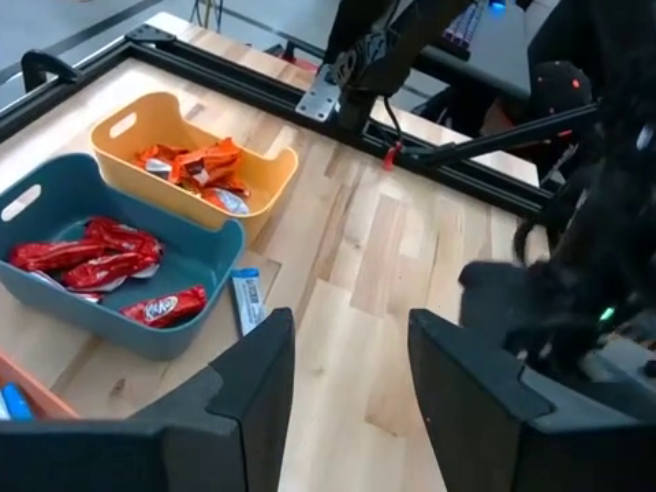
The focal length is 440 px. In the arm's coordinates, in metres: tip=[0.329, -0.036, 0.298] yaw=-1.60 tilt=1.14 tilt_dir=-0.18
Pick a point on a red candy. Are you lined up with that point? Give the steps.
Red candy: at (55, 254)
Going straight down, the gripper lands: below the picture
Error right in the picture ~ -0.176 m
Error up in the picture ~ 0.214 m
Picture right, in the arm's axes = (cos(yaw), sin(yaw)) = (cos(-1.60), sin(-1.60)) = (-0.029, -1.000)
Picture up, in the arm's axes = (-sin(yaw), cos(yaw)) = (1.000, -0.029)
Move = error right * picture right + error up * picture up = -0.176 * (-0.029, -1.000) + 0.214 * (1.000, -0.029) = (0.219, 0.170) m
Goal = tip + move = (0.329, -0.036) + (0.219, 0.170) = (0.548, 0.134) m
Length of the move = sqrt(0.219**2 + 0.170**2) = 0.277 m
Lined up (within 0.02 m)? 0.277 >= 0.02, so no
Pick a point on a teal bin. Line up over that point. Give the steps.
Teal bin: at (77, 197)
Going straight down, the gripper lands: below the picture
Error right in the picture ~ -0.182 m
Error up in the picture ~ 0.288 m
Picture right, in the arm's axes = (cos(yaw), sin(yaw)) = (cos(-1.60), sin(-1.60)) = (-0.029, -1.000)
Picture up, in the arm's axes = (-sin(yaw), cos(yaw)) = (1.000, -0.029)
Move = error right * picture right + error up * picture up = -0.182 * (-0.029, -1.000) + 0.288 * (1.000, -0.029) = (0.293, 0.174) m
Goal = tip + move = (0.329, -0.036) + (0.293, 0.174) = (0.622, 0.138) m
Length of the move = sqrt(0.293**2 + 0.174**2) = 0.341 m
Already lined up (within 0.02 m)? 0.341 >= 0.02, so no
